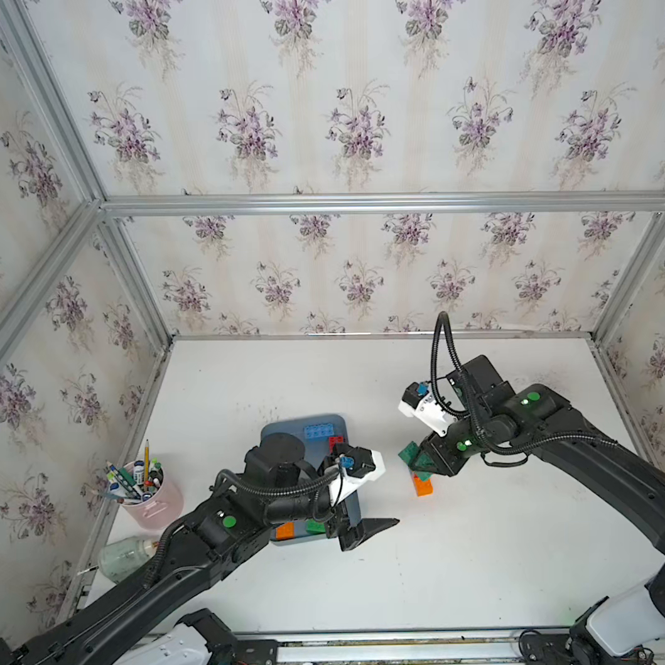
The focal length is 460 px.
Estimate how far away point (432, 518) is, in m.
0.927
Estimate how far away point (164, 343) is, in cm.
125.8
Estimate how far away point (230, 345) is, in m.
1.245
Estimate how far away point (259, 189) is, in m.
0.981
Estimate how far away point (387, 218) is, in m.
1.041
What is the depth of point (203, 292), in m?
1.175
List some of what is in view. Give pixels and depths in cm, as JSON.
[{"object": "pen cup with pens", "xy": [147, 495], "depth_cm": 82.1}]
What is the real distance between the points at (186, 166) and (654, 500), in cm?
98.4
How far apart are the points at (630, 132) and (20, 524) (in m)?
1.315
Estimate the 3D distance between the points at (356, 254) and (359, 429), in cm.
42.4
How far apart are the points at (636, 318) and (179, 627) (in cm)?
117.6
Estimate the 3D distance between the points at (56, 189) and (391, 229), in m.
0.669
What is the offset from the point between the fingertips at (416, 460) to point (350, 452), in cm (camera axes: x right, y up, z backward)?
-10.8, 3.3, 11.9
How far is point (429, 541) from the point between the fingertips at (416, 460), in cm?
20.1
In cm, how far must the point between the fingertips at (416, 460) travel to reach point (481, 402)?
21.2
